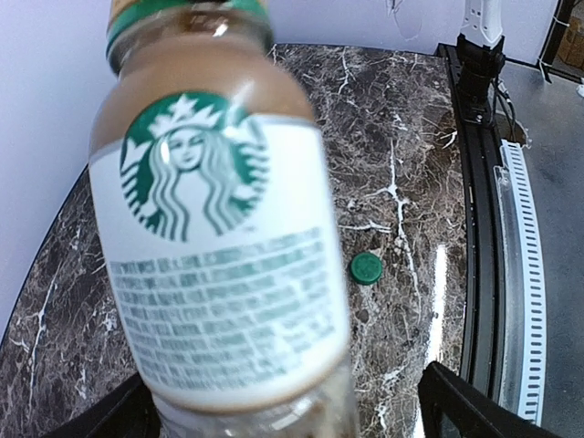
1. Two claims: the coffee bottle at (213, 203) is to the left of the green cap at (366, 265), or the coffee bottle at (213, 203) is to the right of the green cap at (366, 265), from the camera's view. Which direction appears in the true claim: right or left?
Left
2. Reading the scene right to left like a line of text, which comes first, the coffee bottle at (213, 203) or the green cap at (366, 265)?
The green cap
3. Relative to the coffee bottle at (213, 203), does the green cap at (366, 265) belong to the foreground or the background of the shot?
The background
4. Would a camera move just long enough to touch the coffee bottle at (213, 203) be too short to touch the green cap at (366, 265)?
Yes
